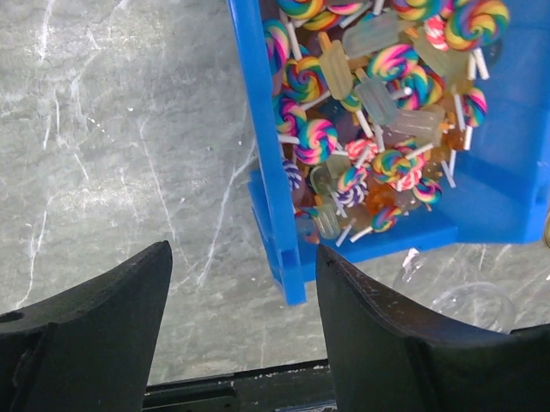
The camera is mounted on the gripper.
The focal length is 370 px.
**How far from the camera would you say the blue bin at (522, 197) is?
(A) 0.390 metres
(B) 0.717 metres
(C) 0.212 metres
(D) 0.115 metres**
C

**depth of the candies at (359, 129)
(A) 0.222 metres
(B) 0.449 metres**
A

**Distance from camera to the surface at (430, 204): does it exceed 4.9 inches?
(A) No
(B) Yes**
B

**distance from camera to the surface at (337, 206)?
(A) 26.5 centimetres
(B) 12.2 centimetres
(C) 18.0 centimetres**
A

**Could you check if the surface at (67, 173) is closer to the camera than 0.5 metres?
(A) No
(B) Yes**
B

